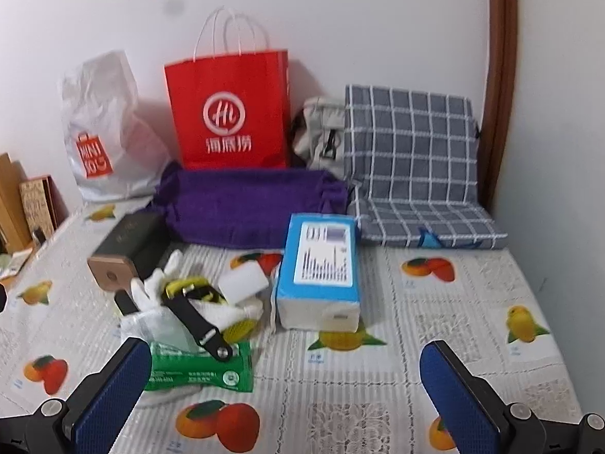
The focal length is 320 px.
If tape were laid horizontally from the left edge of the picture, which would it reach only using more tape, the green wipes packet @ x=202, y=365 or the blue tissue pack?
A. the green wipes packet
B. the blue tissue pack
B
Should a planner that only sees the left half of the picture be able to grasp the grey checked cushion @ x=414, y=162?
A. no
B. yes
A
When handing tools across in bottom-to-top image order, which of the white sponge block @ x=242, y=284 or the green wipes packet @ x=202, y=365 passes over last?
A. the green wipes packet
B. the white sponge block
B
